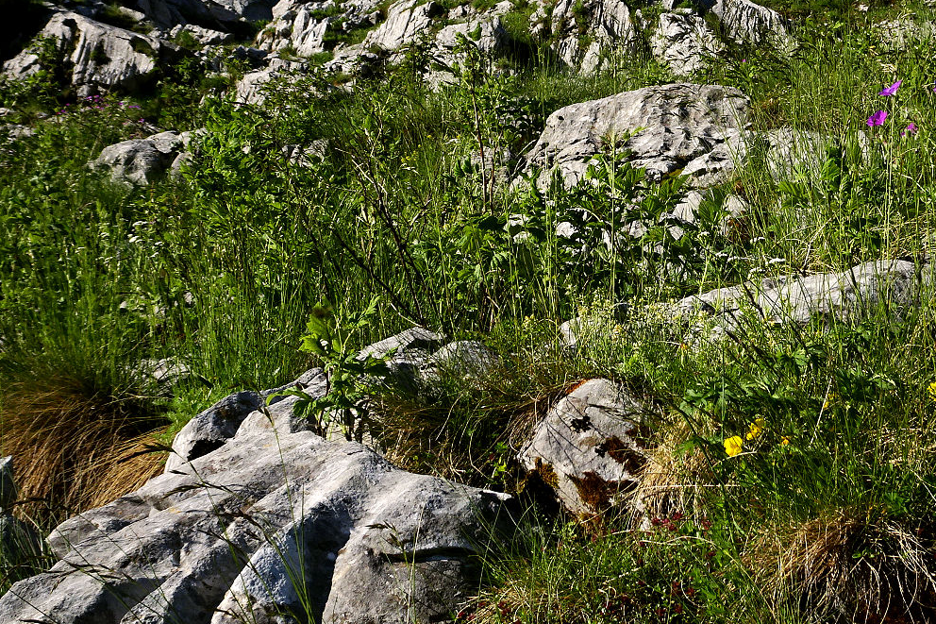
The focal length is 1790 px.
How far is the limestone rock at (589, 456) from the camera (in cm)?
210.0
